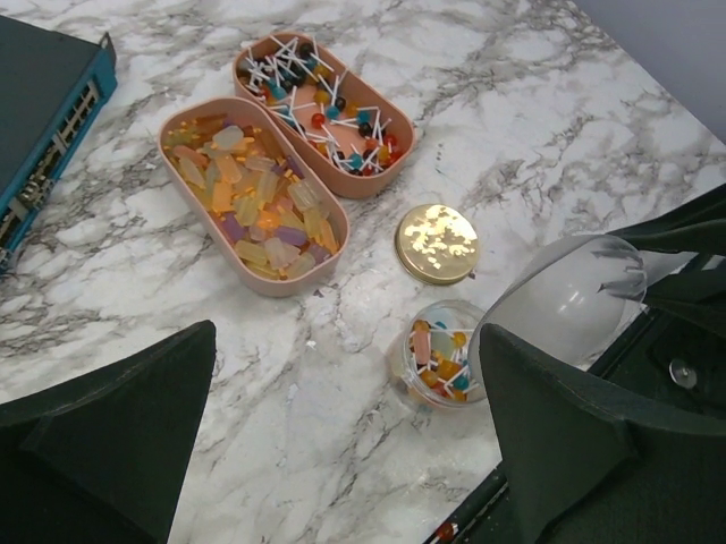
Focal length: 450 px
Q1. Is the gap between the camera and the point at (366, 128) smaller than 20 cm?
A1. Nope

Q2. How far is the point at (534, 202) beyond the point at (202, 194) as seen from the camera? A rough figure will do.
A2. 11 cm

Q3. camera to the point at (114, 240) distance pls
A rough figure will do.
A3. 38 cm

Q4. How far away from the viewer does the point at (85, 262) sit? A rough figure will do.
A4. 36 cm

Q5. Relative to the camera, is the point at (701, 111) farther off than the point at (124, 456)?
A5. Yep

